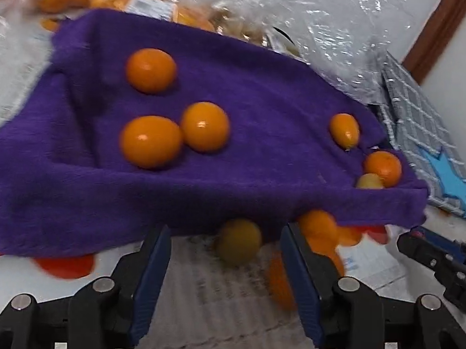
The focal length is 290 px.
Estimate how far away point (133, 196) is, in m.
0.126
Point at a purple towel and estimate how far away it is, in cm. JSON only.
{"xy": [100, 187], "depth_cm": 11.7}
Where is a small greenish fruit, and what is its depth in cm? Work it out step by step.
Pixel: (239, 242)
Endpoints: (227, 266), (249, 220)
Size in pixels = √((249 − 227)² + (266 − 220)²) = 51 px
Physical size ≈ 2.8 cm
Distance from the camera = focal length × physical size ÷ size in pixels = 290 × 2.8 ÷ 51 = 15.9 cm
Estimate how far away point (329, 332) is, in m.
0.064
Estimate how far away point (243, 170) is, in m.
0.207
